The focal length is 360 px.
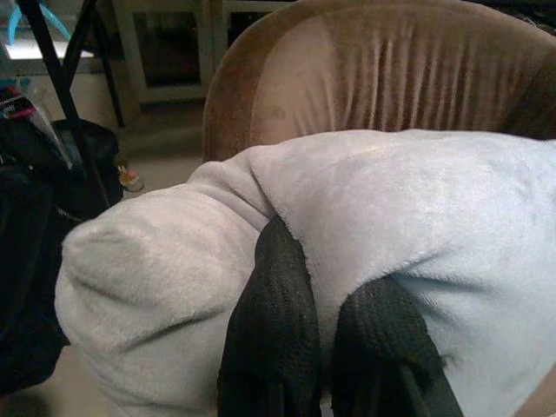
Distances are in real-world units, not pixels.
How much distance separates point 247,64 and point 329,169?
0.569m

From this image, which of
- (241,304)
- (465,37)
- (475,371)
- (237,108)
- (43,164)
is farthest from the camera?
(43,164)

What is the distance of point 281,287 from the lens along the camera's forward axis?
0.214ft

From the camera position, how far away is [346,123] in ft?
2.523

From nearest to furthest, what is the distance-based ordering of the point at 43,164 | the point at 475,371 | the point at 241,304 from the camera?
the point at 241,304, the point at 475,371, the point at 43,164

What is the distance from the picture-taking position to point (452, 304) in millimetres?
76

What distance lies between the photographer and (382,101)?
765mm

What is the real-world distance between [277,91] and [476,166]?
0.578 m

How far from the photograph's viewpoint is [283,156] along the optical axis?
0.118 meters

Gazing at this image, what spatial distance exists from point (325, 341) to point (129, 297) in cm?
4.8

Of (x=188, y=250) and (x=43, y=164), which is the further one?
(x=43, y=164)

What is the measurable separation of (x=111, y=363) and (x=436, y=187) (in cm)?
8.9

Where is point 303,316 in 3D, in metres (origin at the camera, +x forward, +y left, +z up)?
(0.062, -0.004, -0.018)

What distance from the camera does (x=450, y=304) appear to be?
0.076 metres

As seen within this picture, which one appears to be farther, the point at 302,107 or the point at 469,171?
the point at 302,107

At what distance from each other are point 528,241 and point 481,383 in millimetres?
40

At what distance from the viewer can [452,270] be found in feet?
0.238

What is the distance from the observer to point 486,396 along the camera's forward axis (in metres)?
0.095

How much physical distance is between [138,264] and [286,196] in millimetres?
42

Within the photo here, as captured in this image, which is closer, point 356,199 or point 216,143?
point 356,199

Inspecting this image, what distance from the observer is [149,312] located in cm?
8.5

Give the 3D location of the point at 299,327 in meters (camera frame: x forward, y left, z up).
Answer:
(0.061, -0.003, -0.020)

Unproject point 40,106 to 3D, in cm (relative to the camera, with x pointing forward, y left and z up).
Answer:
(102.3, 70.3, 30.8)
